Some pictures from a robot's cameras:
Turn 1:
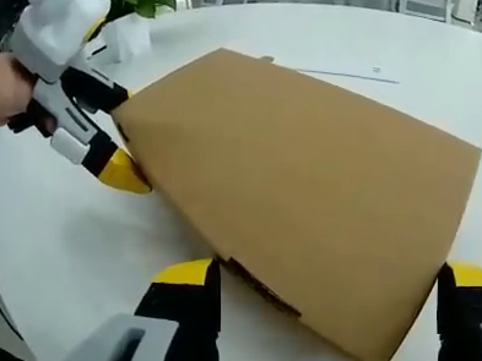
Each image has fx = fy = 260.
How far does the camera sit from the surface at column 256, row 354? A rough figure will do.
16 cm
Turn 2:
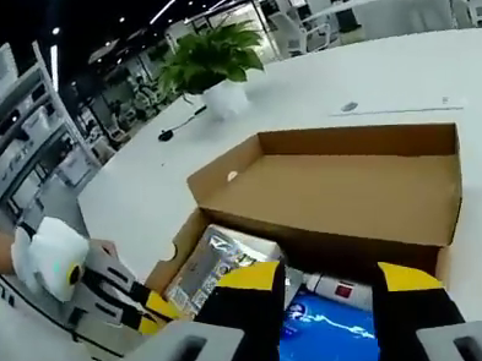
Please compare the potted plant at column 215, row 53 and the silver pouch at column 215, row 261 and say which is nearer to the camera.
the silver pouch
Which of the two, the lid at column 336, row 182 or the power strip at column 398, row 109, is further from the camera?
the power strip
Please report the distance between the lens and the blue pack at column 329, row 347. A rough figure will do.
16 cm
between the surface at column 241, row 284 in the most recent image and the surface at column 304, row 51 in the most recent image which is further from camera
the surface at column 304, row 51 in the most recent image
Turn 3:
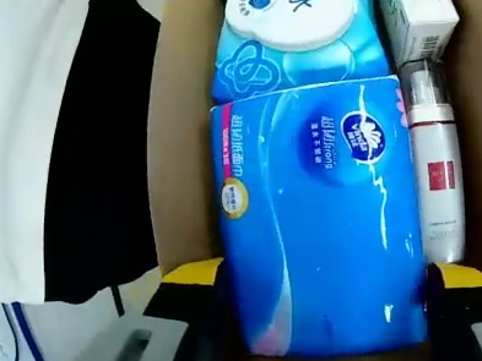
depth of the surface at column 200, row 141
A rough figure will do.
14 cm
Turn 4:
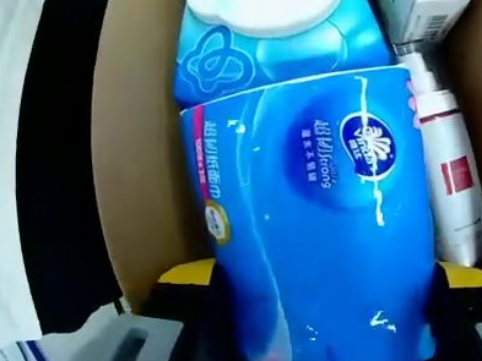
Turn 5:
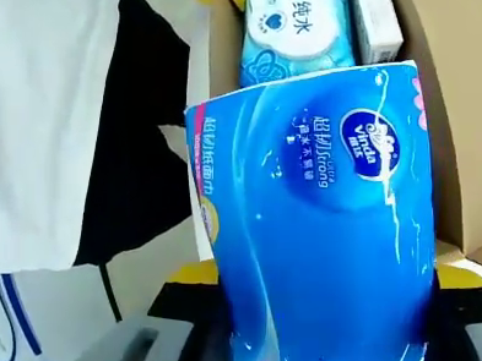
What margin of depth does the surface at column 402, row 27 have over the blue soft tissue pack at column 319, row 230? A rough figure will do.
6 cm
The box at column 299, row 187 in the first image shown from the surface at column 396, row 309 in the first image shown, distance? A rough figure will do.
8 cm
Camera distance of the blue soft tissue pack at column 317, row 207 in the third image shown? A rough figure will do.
10 cm
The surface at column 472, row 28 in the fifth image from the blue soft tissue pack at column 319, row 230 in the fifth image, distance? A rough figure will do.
21 cm
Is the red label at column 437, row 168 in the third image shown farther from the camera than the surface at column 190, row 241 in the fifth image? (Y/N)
N
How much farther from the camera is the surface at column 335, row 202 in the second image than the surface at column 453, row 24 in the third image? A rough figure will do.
17 cm
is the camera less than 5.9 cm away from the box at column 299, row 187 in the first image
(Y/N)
N
